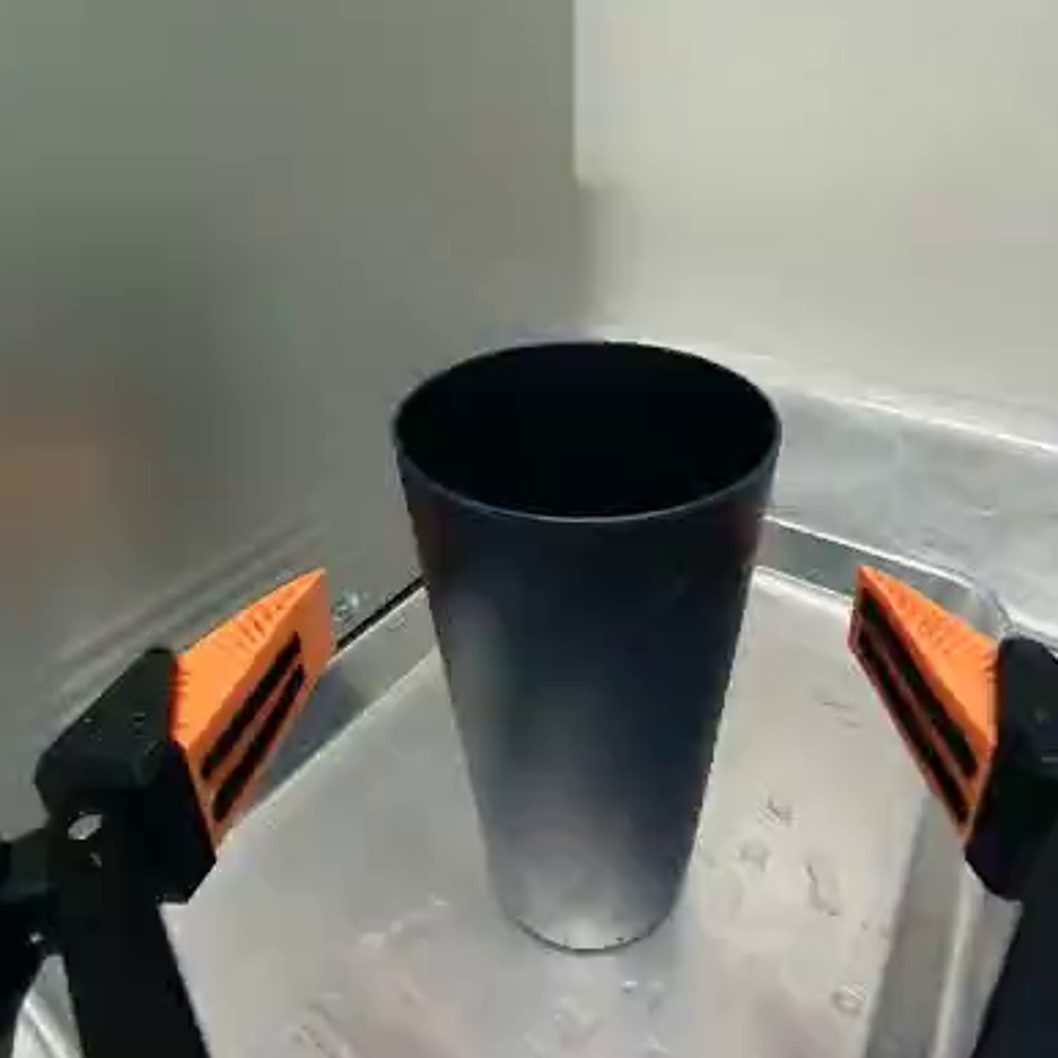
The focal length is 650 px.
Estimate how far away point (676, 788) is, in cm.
16.8
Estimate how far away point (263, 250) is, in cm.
19.8
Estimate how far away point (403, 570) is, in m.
0.29
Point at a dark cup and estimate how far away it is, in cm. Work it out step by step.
Pixel: (589, 479)
Opposite edges: (566, 342), (683, 871)
Size in pixels = sqrt((683 - 566)^2 + (871 - 342)^2) = 542 px
True size ≈ 16.1 cm
Distance from the camera = focal length * true size / size in pixels = 650 * 16.1 / 542 = 19.3 cm
